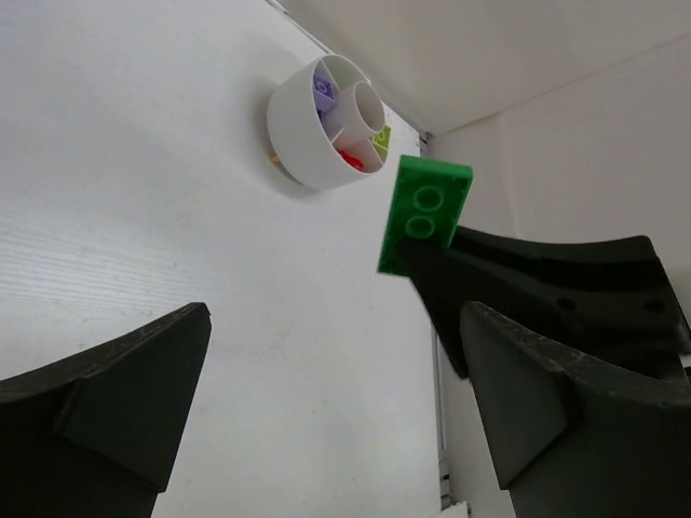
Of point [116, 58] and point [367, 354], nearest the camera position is point [116, 58].
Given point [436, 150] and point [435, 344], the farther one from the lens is point [436, 150].
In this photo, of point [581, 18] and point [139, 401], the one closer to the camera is point [139, 401].
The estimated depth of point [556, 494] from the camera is 8.3 cm.
